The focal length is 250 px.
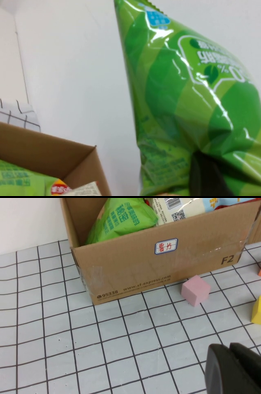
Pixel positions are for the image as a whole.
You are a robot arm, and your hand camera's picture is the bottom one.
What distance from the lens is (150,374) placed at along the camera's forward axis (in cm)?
38.6

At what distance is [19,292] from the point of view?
0.503 meters

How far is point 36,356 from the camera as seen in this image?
420mm

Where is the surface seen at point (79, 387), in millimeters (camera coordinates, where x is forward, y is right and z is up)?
(384, -76, -136)

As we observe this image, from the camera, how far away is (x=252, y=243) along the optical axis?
0.526 m

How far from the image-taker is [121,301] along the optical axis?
471 millimetres

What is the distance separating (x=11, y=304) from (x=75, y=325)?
143 mm

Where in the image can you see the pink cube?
[195, 290]

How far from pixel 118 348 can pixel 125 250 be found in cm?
16.3

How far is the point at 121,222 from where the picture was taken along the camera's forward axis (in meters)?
0.376

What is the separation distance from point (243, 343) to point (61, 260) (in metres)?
0.398

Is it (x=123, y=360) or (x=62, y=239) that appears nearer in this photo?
(x=123, y=360)

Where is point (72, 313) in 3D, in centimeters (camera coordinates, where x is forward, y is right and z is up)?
(46.5, -10.7, -2.6)

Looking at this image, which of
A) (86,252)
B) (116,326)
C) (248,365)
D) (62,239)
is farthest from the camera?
(62,239)

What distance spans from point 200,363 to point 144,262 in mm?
184

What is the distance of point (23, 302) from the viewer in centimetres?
48.8

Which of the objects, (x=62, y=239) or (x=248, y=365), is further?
(x=62, y=239)

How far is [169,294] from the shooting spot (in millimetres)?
471
